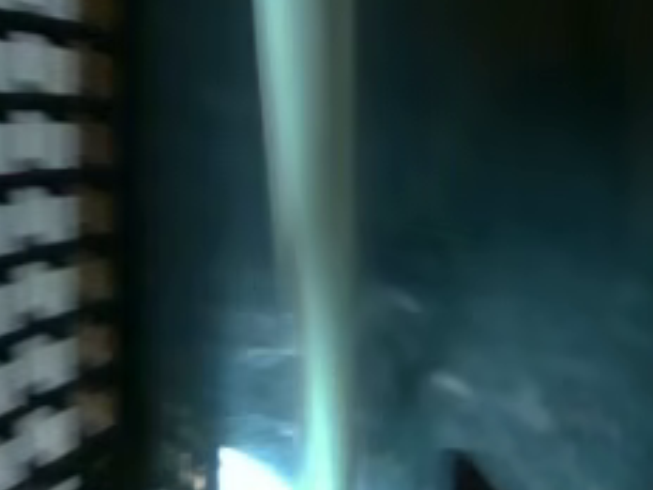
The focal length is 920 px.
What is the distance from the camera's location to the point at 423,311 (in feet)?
0.565

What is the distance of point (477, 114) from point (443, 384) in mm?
51

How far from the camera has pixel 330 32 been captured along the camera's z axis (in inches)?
6.54

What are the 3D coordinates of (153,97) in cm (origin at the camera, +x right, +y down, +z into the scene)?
(-3.3, -2.8, 17.2)

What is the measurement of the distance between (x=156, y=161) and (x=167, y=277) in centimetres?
2.3

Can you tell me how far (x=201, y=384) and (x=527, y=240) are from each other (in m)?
0.069

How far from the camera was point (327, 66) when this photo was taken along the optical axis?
0.167 meters

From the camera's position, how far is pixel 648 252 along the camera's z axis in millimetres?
163

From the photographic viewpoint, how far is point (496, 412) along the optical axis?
17.3 cm

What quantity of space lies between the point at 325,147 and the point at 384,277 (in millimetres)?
27

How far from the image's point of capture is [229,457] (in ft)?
0.601

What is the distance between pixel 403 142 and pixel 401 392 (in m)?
0.047

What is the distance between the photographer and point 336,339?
0.176 m

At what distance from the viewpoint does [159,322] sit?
0.180 metres

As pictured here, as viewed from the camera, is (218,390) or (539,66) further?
(218,390)

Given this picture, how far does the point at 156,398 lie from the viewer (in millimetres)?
184

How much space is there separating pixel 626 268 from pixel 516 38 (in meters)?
0.045

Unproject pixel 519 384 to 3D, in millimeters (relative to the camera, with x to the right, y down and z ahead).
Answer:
(35, 25, 171)

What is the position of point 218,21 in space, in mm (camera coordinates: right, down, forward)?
(-20, -42, 168)

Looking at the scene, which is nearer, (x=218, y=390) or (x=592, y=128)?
(x=592, y=128)
